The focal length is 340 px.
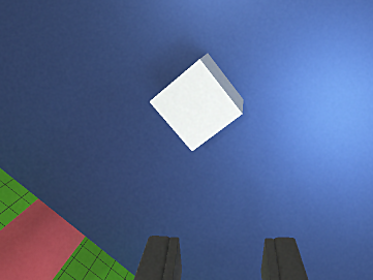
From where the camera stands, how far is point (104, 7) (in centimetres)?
26.2

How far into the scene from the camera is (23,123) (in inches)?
12.04

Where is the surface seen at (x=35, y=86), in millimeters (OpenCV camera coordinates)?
(-121, -43, 292)

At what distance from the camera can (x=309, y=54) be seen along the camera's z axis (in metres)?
0.245

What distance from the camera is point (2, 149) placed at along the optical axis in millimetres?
318

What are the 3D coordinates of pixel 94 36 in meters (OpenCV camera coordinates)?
(-0.068, -0.078, 0.270)

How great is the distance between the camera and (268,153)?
276mm

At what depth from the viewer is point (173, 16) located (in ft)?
0.836

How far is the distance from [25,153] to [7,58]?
0.267 feet

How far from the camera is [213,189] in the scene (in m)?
0.295

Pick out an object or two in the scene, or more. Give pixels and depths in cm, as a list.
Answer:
- cube [198, 102]: 22.6 cm

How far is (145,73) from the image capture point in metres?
0.273
